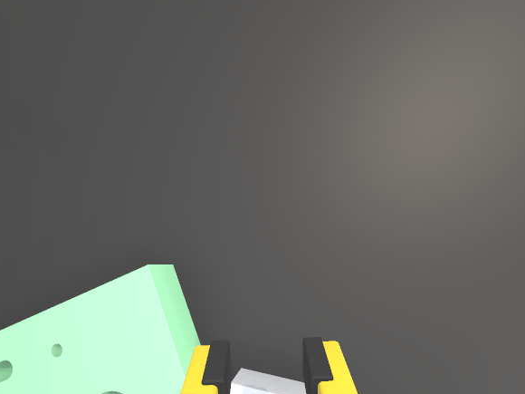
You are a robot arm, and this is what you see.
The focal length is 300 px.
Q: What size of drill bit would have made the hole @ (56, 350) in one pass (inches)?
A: 0.4 inches
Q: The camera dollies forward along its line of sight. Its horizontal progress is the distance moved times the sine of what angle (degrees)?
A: 16°
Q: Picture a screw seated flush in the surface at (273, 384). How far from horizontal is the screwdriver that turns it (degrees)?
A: 0°
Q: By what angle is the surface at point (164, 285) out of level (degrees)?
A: 90°
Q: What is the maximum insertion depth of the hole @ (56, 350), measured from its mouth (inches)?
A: 0.3 inches
